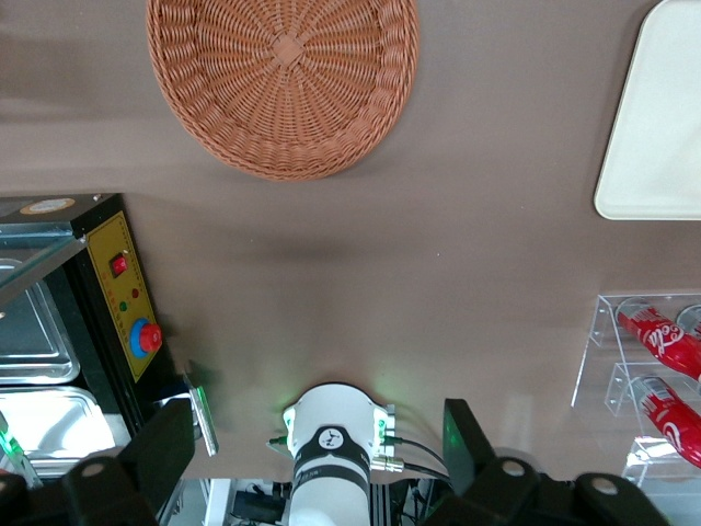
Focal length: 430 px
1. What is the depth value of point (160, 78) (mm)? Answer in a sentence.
The camera is 472 mm from point (160, 78).
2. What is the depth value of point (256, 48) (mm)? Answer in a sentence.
The camera is 500 mm from point (256, 48).
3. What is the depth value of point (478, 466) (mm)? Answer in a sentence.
The camera is 113 mm from point (478, 466).
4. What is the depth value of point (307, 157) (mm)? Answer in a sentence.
The camera is 534 mm from point (307, 157).
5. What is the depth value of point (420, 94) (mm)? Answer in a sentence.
The camera is 528 mm from point (420, 94).
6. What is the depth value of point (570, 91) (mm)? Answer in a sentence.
The camera is 524 mm from point (570, 91).
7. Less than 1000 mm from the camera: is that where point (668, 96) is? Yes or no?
yes
